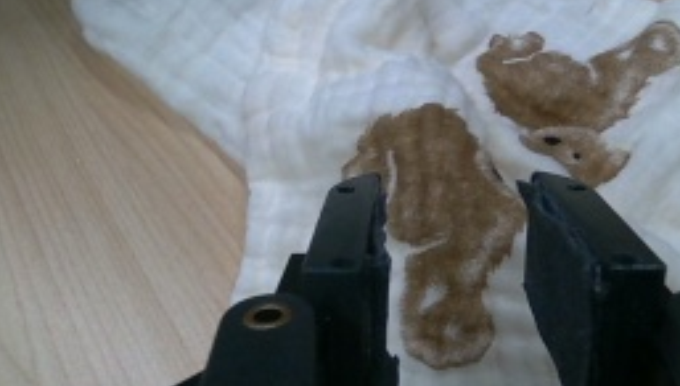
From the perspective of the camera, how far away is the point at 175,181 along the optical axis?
0.627 ft

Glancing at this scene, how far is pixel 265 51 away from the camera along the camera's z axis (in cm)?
18.4

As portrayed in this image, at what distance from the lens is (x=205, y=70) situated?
0.20 m

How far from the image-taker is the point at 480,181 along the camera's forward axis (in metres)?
0.12

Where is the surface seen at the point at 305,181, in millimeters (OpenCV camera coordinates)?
(-9, -3, 169)

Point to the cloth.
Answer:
(482, 101)

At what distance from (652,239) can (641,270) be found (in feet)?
0.32

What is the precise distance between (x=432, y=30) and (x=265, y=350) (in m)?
0.16

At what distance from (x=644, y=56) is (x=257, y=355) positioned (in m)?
0.16

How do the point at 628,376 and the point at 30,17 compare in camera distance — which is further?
the point at 30,17

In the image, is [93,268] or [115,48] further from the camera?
[115,48]

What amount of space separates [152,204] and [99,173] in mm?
25

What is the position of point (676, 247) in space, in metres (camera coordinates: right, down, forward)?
(0.092, 0.015, 0.148)

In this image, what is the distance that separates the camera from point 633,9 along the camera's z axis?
18.9 centimetres

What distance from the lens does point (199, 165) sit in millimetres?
193

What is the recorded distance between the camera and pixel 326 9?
0.586 ft

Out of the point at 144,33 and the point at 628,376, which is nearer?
the point at 628,376

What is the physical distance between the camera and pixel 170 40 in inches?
8.11
